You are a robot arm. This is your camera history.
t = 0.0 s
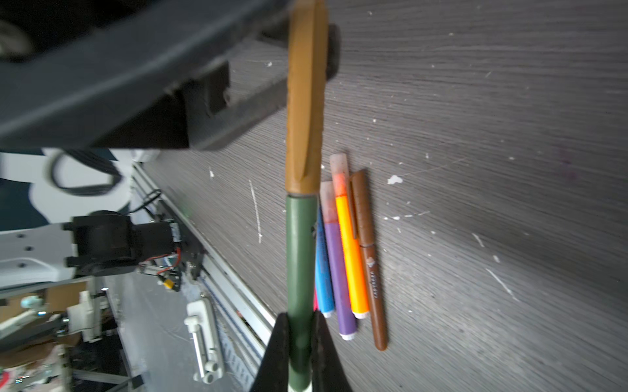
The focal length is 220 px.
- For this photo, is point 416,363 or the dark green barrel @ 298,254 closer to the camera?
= dark green barrel @ 298,254
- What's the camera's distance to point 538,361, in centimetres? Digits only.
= 12.8
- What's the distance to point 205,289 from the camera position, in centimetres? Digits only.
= 36.1
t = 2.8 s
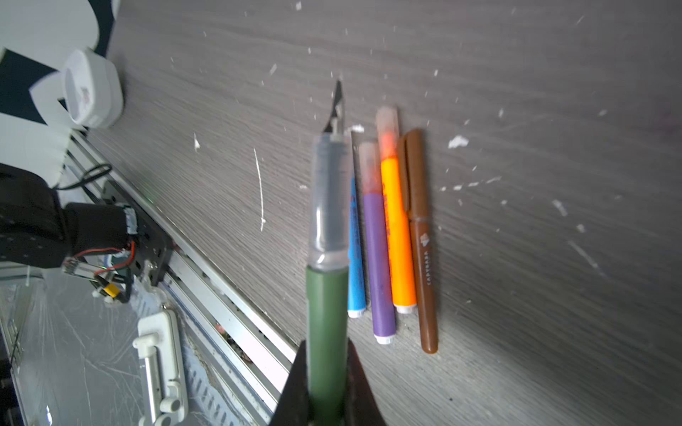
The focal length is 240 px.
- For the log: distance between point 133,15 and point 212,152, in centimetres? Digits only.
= 31.7
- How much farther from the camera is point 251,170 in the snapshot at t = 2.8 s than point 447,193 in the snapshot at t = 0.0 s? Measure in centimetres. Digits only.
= 9.2
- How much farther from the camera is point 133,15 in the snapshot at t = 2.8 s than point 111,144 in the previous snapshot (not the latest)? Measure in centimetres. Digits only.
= 30.7
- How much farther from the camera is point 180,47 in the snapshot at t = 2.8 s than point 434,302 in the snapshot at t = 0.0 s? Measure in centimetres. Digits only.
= 15.5
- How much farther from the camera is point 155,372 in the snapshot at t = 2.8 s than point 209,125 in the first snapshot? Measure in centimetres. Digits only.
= 15.9
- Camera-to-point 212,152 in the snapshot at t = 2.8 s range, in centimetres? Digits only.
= 27.5
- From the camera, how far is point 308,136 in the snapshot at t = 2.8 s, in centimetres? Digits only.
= 21.4
